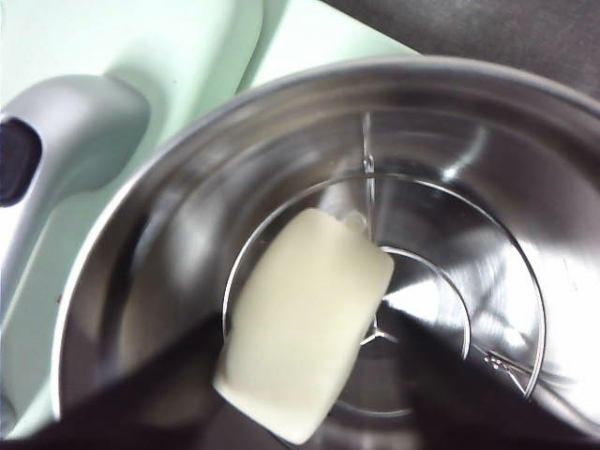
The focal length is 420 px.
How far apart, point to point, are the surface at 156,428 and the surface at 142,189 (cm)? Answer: 4.7 centimetres
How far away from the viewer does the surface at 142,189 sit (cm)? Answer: 8.8 centimetres
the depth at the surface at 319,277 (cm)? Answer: 10.8 centimetres
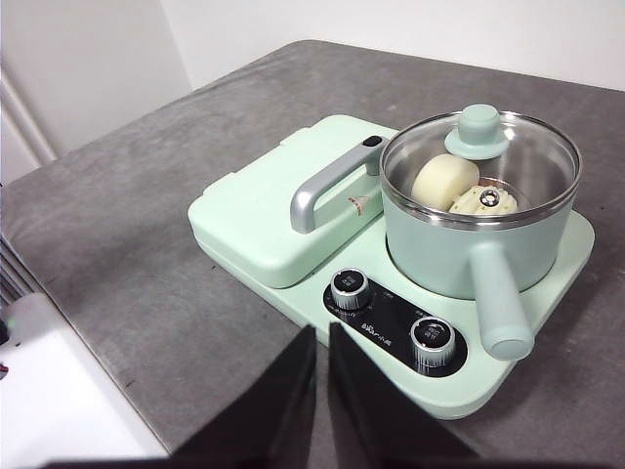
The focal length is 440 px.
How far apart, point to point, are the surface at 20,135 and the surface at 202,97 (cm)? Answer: 74.7 centimetres
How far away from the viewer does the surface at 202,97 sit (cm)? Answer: 91.7 centimetres
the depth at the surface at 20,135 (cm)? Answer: 130.1 centimetres
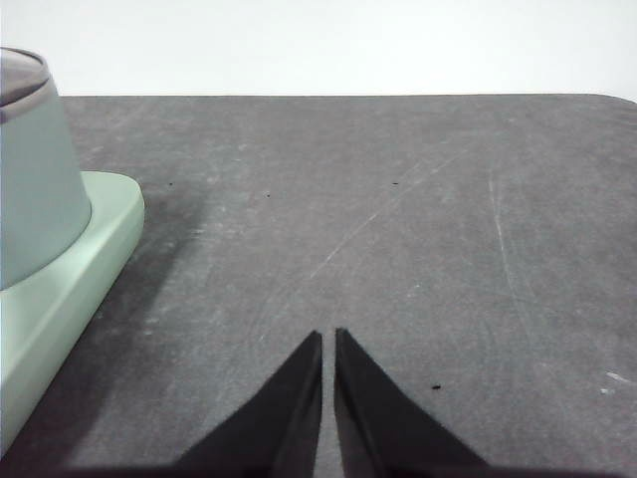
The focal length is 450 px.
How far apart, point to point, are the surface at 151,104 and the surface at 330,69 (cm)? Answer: 26.3 centimetres
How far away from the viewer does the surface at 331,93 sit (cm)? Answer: 67.7 centimetres
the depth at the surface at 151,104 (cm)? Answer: 64.7 centimetres
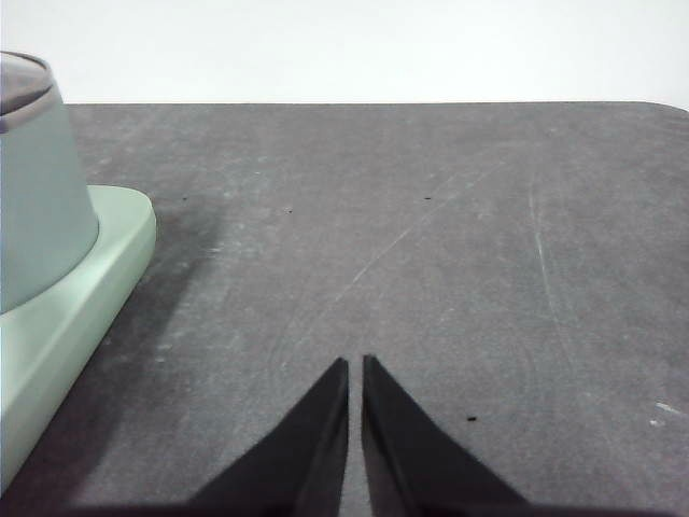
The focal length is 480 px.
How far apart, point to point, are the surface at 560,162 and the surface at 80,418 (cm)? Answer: 47.8 centimetres
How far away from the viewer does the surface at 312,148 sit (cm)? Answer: 54.5 centimetres
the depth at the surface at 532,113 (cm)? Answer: 64.1 centimetres
